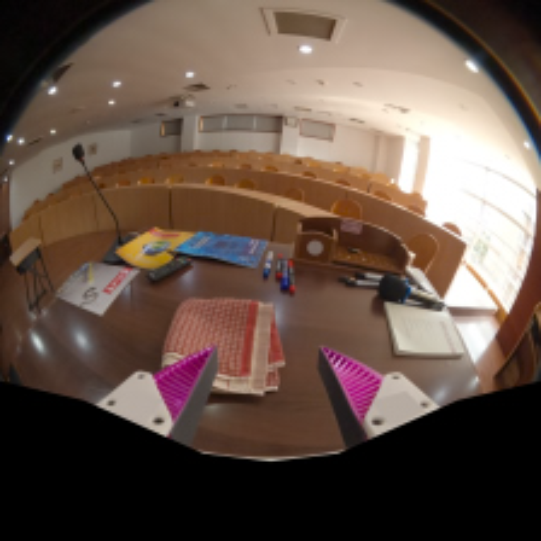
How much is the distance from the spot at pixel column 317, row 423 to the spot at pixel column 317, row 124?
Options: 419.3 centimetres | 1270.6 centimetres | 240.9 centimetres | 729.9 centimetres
729.9 centimetres
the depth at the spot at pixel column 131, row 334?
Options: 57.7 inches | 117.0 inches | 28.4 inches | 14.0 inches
14.0 inches
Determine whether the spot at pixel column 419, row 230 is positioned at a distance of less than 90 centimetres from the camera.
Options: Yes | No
No
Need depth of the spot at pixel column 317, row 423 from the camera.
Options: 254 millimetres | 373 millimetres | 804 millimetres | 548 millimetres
254 millimetres
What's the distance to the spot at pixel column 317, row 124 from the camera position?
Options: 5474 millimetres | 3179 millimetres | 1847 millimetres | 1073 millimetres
5474 millimetres
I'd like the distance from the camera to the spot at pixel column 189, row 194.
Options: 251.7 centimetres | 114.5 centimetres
251.7 centimetres
